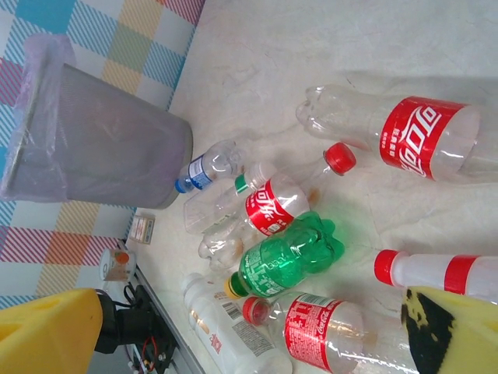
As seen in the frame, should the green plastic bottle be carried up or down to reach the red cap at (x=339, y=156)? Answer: up
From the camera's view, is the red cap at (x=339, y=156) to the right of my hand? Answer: yep
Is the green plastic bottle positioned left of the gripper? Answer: nope
